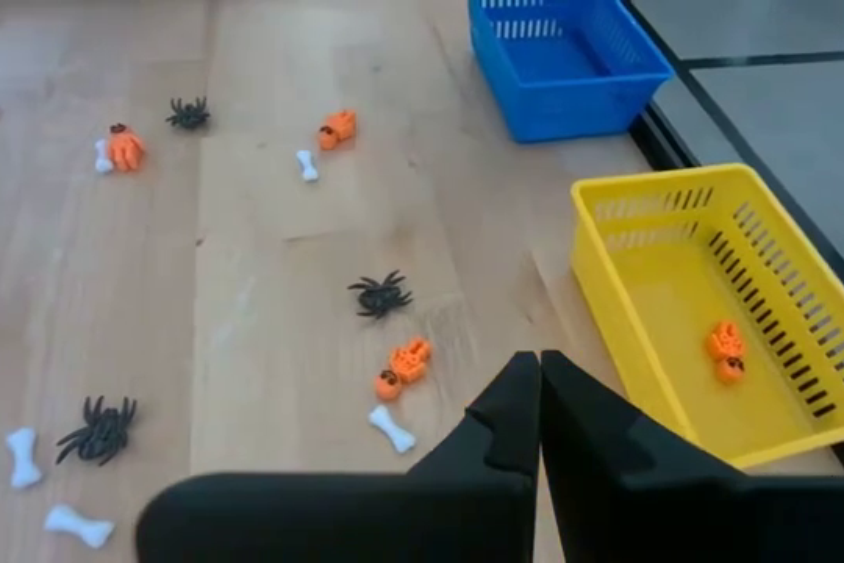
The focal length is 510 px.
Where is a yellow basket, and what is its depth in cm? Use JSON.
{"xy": [696, 257], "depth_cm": 31.7}
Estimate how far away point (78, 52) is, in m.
0.371
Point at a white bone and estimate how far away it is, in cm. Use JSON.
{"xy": [64, 521], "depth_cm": 20.5}
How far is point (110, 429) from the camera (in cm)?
22.5
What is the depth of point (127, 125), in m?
0.334
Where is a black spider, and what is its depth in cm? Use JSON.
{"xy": [99, 440], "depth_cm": 22.2}
